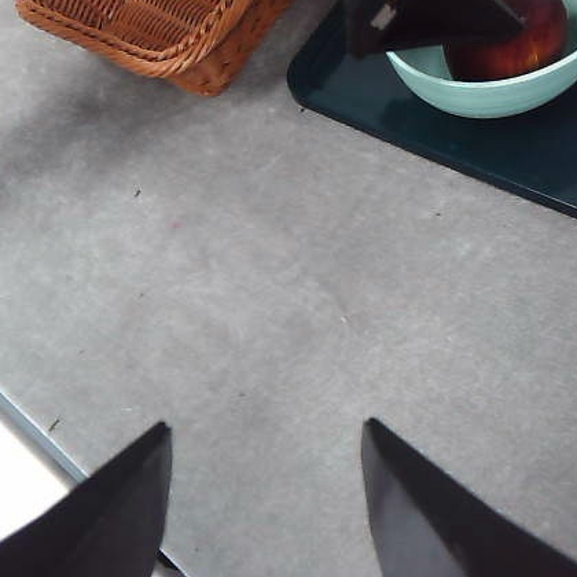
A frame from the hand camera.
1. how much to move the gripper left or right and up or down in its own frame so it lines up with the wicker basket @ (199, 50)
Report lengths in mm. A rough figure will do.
left by 38 mm / up by 73 mm
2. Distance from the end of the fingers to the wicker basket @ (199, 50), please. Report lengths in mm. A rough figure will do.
around 297 mm
